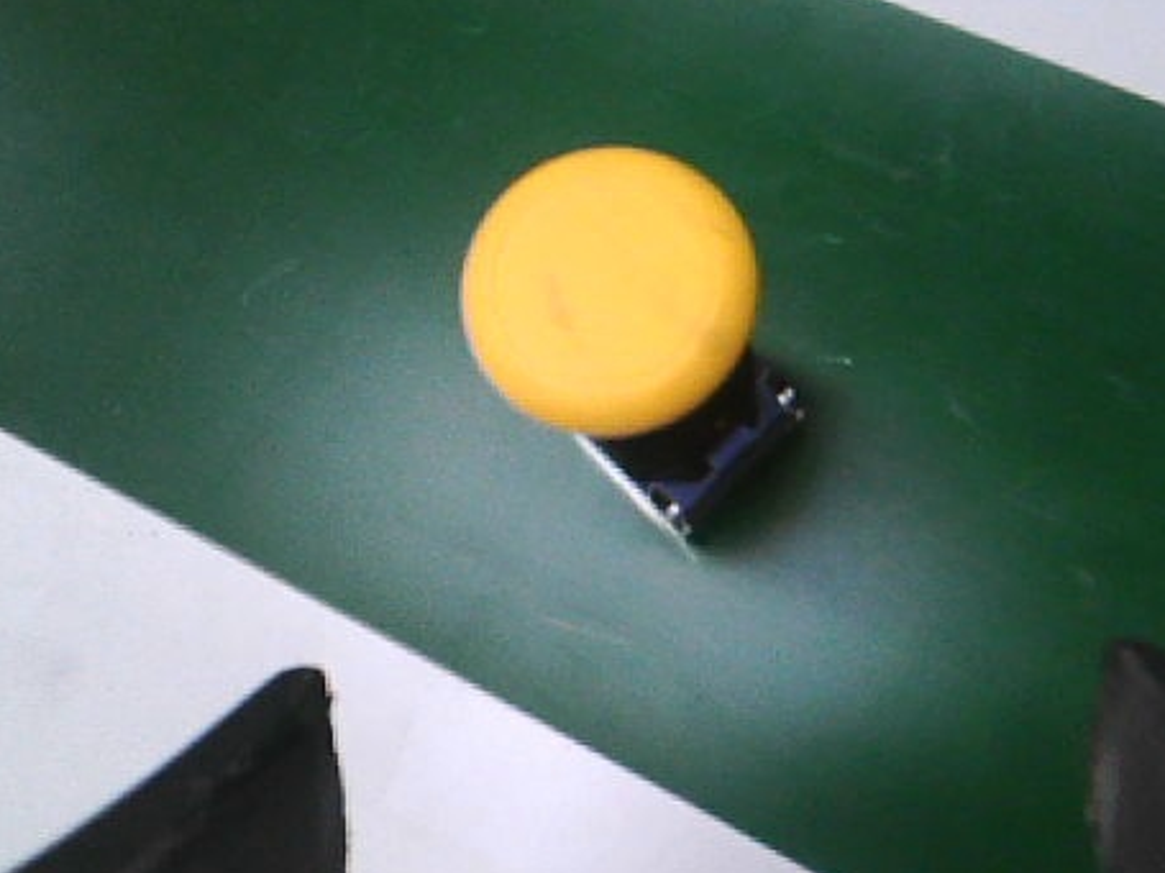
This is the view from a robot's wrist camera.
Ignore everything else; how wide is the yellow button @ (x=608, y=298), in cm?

3.5

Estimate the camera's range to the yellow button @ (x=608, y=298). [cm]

14.2

